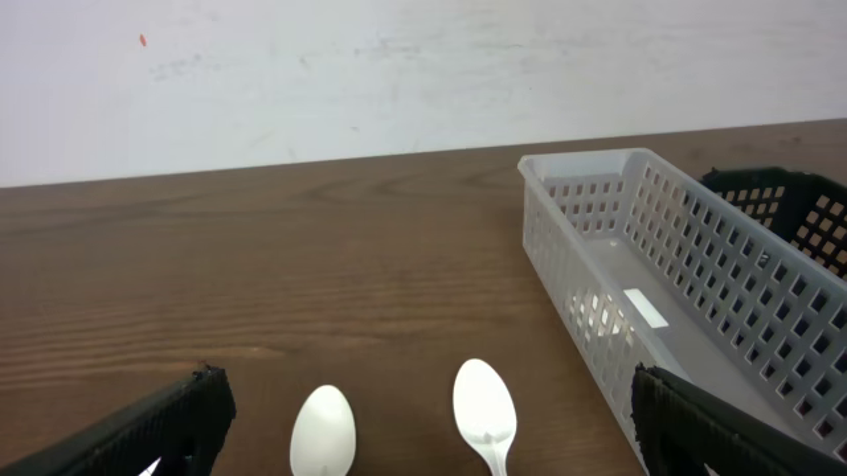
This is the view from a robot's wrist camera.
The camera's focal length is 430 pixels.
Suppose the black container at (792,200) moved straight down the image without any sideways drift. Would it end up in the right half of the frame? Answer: yes
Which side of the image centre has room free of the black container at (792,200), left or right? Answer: left
